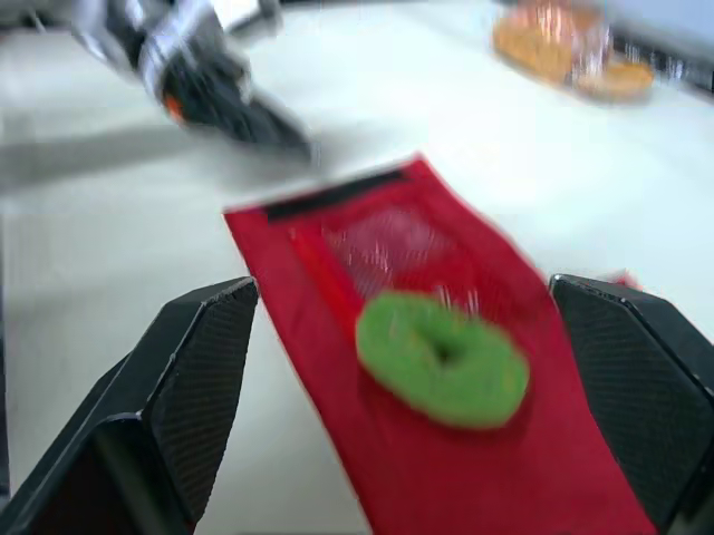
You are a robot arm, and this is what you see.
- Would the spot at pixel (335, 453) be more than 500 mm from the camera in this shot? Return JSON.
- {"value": false}
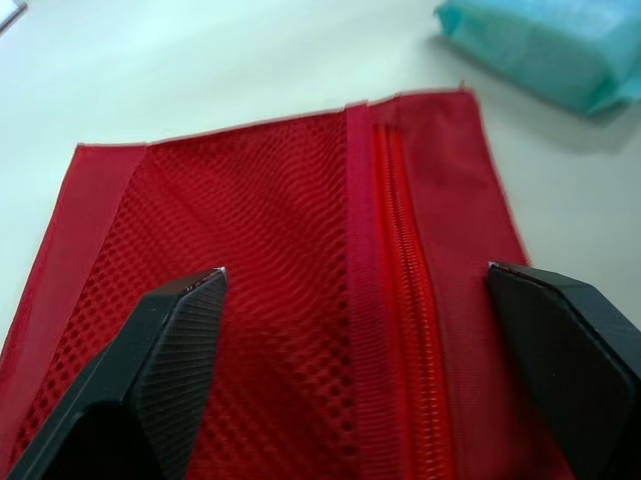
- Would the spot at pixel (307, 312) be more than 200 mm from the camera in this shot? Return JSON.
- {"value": false}
